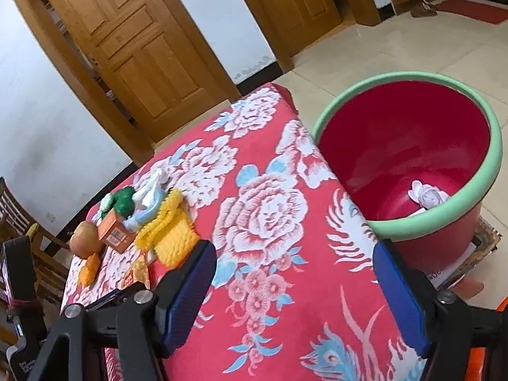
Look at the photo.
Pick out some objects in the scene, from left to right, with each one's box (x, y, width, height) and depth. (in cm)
1. brown round fruit: [69, 221, 33, 38]; 34.3 cm
2. small orange object: [78, 254, 23, 33]; 31.7 cm
3. small orange object: [98, 209, 37, 44]; 32.7 cm
4. green plastic object: [112, 186, 23, 33]; 40.3 cm
5. green plastic object: [312, 71, 191, 169]; 21.0 cm
6. red plastic bucket: [313, 71, 189, 203]; 42.0 cm

